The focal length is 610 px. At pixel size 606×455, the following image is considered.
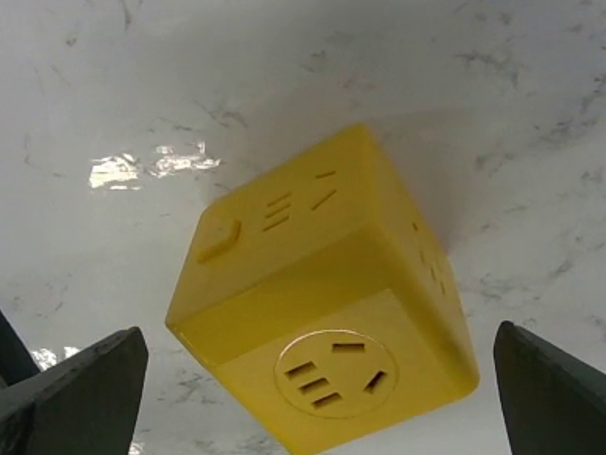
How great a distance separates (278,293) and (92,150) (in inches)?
3.32

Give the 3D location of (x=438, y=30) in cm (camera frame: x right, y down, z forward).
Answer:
(3.6, -5.2, 16.5)

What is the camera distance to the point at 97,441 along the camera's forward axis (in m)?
0.118

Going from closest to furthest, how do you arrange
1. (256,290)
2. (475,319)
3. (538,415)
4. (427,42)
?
(538,415) → (256,290) → (427,42) → (475,319)

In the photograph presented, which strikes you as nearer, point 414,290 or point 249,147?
point 414,290

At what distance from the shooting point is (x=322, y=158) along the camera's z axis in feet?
0.565

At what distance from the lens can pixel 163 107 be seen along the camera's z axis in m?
0.179

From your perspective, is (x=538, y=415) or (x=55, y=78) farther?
(x=55, y=78)

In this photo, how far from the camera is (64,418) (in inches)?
4.11

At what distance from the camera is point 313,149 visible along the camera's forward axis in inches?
7.16

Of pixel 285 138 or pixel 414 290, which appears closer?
pixel 414 290

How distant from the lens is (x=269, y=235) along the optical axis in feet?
0.500

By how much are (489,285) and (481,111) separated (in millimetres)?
63

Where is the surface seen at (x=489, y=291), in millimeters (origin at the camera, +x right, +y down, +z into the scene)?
(65, 22, 209)

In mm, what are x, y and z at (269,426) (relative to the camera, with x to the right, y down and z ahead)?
(-9, 53, 162)

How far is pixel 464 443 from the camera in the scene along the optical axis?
0.824 feet

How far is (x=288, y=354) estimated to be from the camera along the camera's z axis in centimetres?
14.8

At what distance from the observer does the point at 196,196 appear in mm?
194

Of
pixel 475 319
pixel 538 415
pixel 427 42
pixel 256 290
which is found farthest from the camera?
pixel 475 319

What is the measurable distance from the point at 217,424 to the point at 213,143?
12.5cm

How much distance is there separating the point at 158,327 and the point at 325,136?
96 millimetres

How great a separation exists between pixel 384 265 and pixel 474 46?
0.233ft

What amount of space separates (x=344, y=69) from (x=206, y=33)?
0.038 meters
